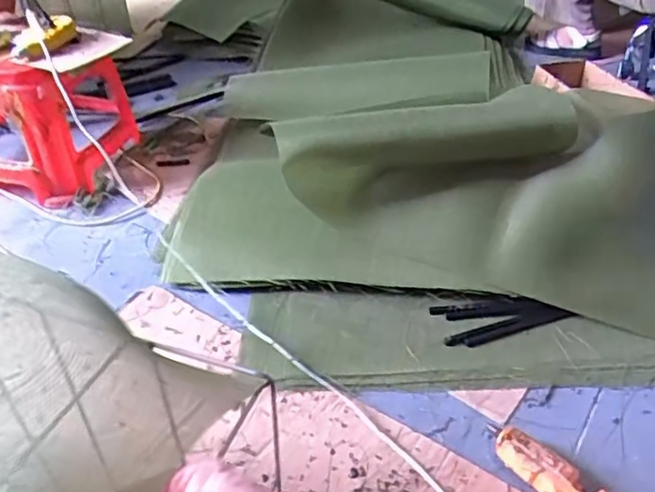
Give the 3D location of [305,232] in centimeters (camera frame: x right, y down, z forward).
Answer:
(-3.8, -2.5, 108.7)

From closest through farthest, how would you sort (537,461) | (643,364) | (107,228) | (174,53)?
(537,461)
(643,364)
(107,228)
(174,53)

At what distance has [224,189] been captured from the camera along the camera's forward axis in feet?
3.523

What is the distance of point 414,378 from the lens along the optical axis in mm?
919

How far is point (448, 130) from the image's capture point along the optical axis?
1.136 m

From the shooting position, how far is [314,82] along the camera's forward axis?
56.53 inches

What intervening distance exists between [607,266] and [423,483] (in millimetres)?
546

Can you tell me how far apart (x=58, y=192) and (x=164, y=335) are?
1.523 feet

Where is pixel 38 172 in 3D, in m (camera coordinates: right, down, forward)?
(-0.572, -0.147, 1.250)

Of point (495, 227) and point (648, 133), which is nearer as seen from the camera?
point (495, 227)

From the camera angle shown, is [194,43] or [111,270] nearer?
[111,270]

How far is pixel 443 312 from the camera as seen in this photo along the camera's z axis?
1.002 m

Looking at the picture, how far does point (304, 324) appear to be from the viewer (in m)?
0.991

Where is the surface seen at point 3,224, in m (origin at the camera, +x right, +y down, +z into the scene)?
(-0.634, -0.044, 1.250)

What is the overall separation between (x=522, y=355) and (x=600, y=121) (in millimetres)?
597

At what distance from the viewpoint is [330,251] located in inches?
42.78

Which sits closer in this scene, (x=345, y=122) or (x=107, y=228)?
(x=345, y=122)

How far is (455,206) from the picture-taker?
1109mm

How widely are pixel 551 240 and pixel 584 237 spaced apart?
0.256ft

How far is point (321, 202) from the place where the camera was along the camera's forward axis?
1.208 metres

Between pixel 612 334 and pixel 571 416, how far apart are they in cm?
16.4

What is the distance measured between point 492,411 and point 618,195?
632mm

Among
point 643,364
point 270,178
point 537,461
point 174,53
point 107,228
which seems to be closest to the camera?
point 537,461
